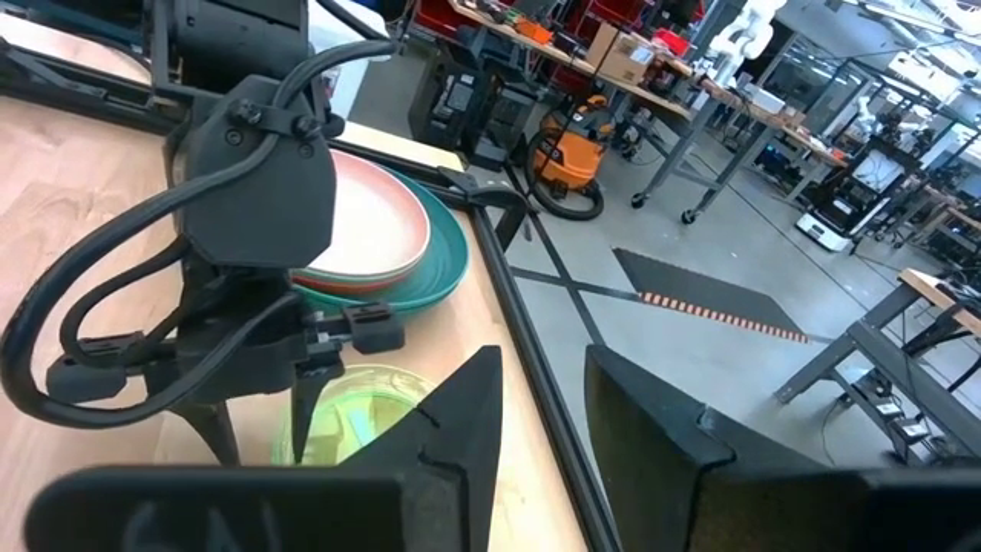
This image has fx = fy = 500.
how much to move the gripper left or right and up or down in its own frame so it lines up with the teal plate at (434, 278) 2.8 in left, 4.7 in down
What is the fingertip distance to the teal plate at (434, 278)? about 15.8 in
